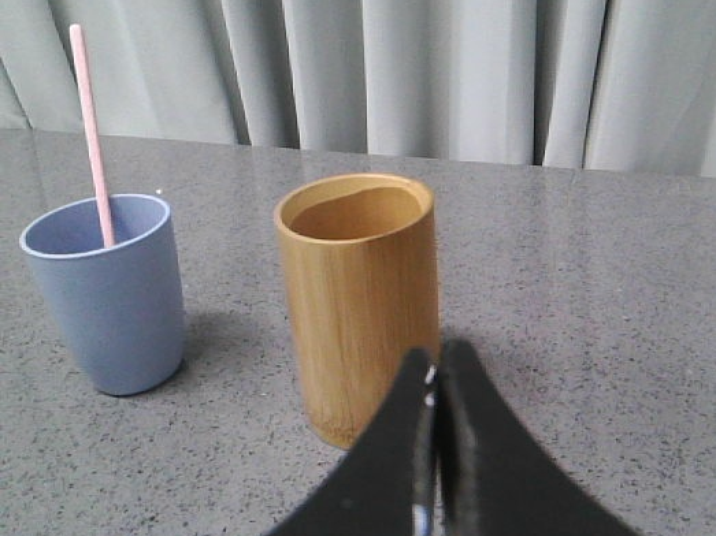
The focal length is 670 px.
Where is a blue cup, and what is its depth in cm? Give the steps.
Location: (114, 298)
Edges: (91, 198), (119, 394)
Size in the image = √((119 - 91)² + (394 - 198)²) = 198 px
Physical size ≈ 11.9 cm
Distance from the camera = focal length × physical size / size in the image = 670 × 11.9 / 198 = 40.3 cm
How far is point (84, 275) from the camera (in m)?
0.35
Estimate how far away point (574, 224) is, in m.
0.59
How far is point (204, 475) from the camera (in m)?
0.35
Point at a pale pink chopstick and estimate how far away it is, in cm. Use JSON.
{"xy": [77, 38], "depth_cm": 40.4}
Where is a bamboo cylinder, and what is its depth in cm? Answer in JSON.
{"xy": [351, 223], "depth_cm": 38.0}
